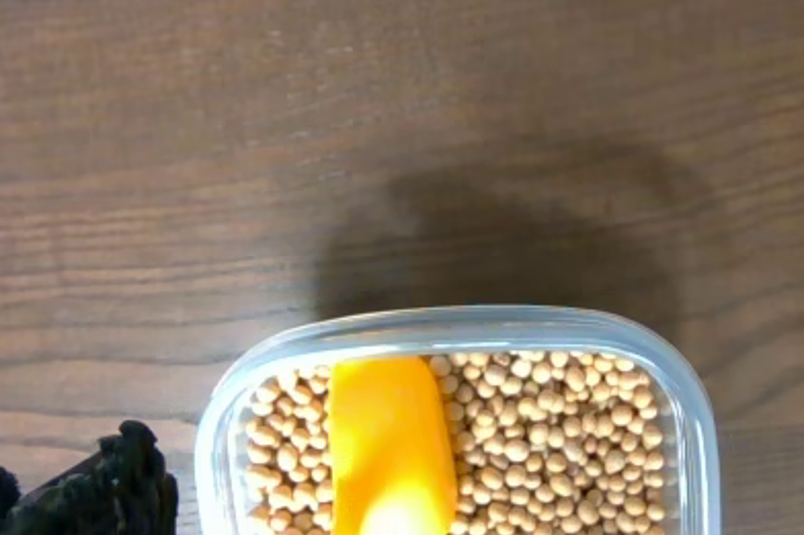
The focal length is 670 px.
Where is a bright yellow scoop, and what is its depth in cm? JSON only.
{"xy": [390, 447], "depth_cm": 19.5}
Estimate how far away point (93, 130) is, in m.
0.265
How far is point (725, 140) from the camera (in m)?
0.257
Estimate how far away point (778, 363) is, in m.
0.268
